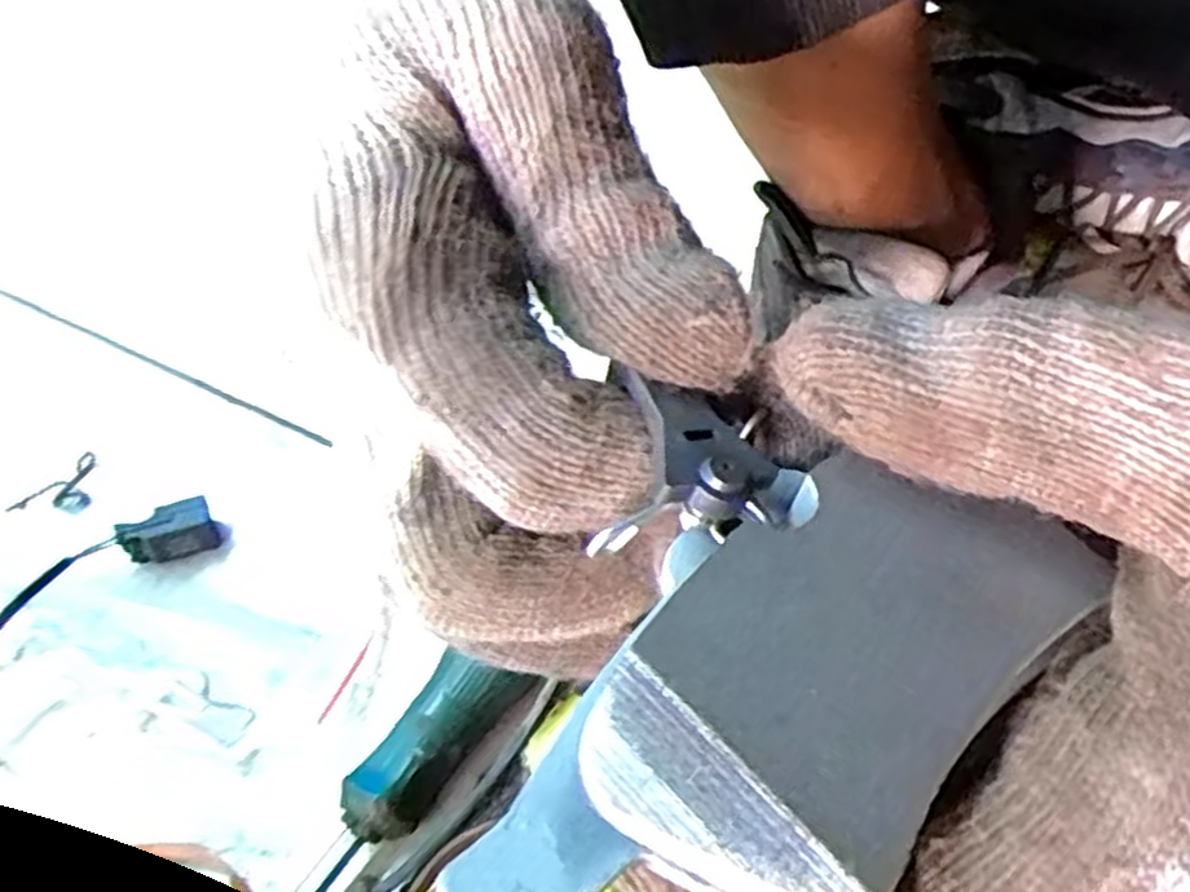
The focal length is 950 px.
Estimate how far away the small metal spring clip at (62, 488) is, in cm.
35.6
